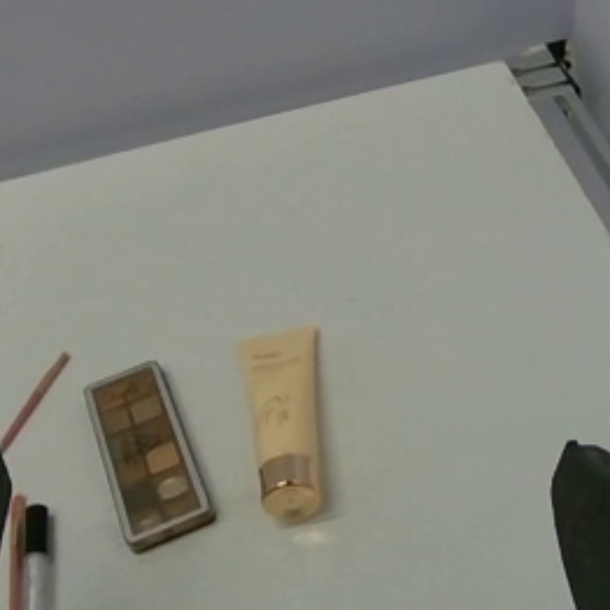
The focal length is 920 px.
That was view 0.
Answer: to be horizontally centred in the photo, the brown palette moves right.
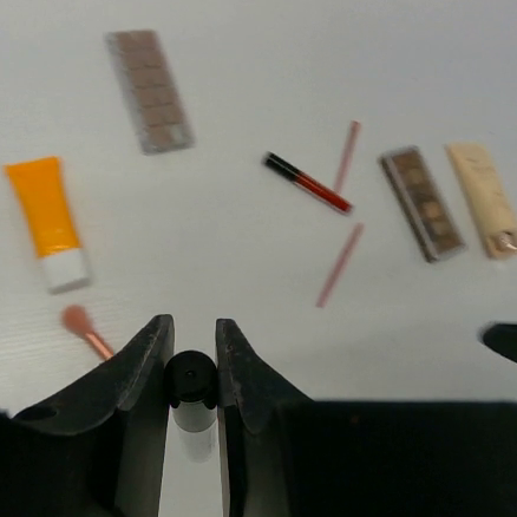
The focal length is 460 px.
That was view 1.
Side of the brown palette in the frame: left.
